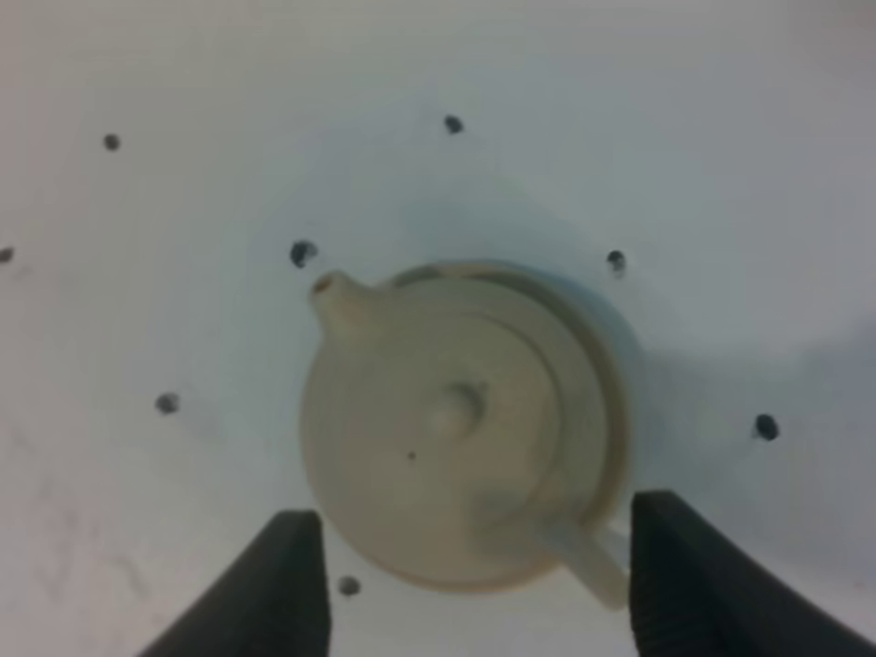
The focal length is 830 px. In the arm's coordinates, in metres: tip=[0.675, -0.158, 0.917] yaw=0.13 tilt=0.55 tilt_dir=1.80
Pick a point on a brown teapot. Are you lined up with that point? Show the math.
Brown teapot: at (452, 426)
Spot straight below the gripper: (458, 502)
Offset right in the image ≈ -0.002 m
Offset up in the image ≈ 0.019 m
Image right, in the arm's axes = (cos(yaw), sin(yaw)) = (cos(0.13), sin(0.13)) = (0.992, 0.130)
Image up, in the arm's axes = (-sin(yaw), cos(yaw)) = (-0.130, 0.992)
Move = offset right × image right + offset up × image up = -0.002 × (0.992, 0.130) + 0.019 × (-0.130, 0.992) = (-0.004, 0.019) m
New position = tip + move = (0.675, -0.158) + (-0.004, 0.019) = (0.671, -0.139) m
Distance to move = √((-0.004)² + 0.019²) = 0.019 m
Lined up (within 0.02 m)? 0.019 < 0.02, so yes
